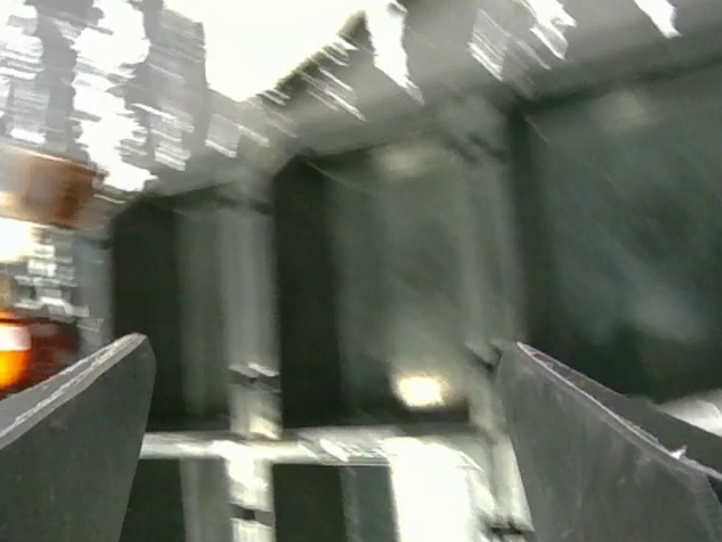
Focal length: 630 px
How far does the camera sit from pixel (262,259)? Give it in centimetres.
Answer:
31.0 cm
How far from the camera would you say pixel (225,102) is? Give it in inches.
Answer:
16.8 in
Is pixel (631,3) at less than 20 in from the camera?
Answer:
yes
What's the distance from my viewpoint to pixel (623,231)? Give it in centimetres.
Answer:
30.2 cm
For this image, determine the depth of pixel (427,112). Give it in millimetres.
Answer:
311 mm
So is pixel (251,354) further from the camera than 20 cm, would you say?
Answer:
yes
